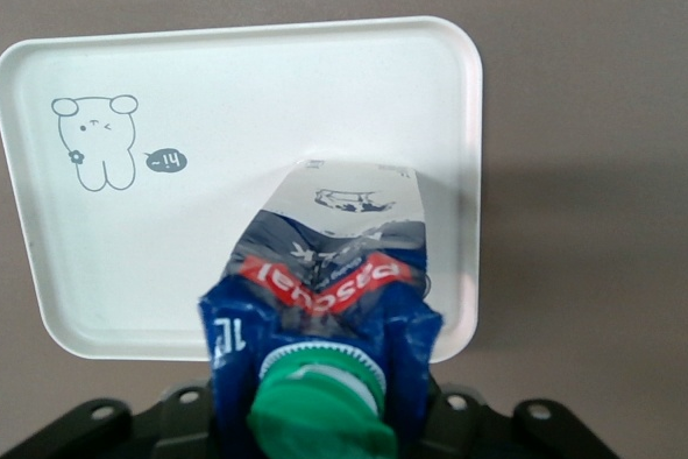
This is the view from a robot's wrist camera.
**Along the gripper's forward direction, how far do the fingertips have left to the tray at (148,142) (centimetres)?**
14.1

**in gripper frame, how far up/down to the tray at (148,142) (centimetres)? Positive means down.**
-8.0

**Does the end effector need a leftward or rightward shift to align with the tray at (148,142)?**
left

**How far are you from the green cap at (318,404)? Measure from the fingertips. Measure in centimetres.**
7.5

